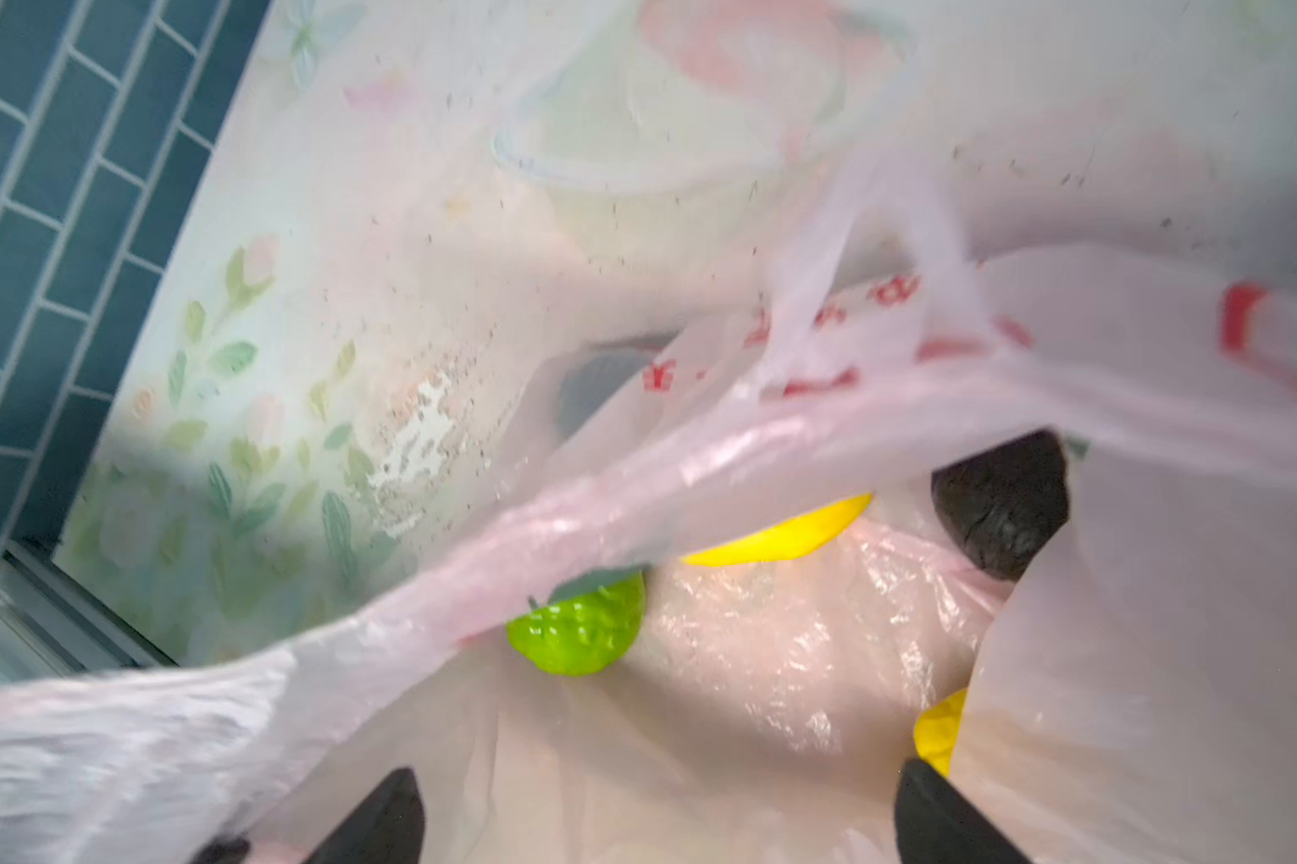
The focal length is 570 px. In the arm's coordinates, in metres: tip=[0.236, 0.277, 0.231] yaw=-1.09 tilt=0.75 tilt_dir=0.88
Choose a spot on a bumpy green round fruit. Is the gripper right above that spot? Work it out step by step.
Bumpy green round fruit: pixel (581, 632)
Spot straight below the gripper: (785, 656)
Error right in the picture ≈ -0.094 m
Error up in the picture ≈ 0.011 m
Picture right, in the arm's axes = (cos(yaw), sin(yaw)) = (cos(-1.09), sin(-1.09)) = (0.462, -0.887)
Picture up, in the arm's axes = (-sin(yaw), cos(yaw)) = (0.887, 0.462)
Move = error right × picture right + error up × picture up = -0.094 × (0.462, -0.887) + 0.011 × (0.887, 0.462) = (-0.034, 0.088) m
New position = tip + move = (0.236, 0.277) + (-0.034, 0.088) = (0.202, 0.365) m
Distance to move = √((-0.034)² + 0.088²) = 0.094 m
Lined up (within 0.02 m)? 0.094 ≥ 0.02, so no
